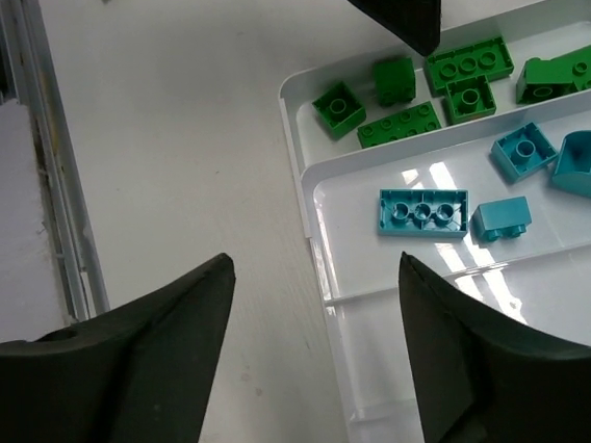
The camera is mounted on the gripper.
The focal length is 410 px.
Taken left-right from the claw, the white tray located at <567, 280> is located seventeen centimetres to the right.
Only counting the approach direction, the white tray located at <567, 280> is forward of the fingertip plane by seven centimetres.
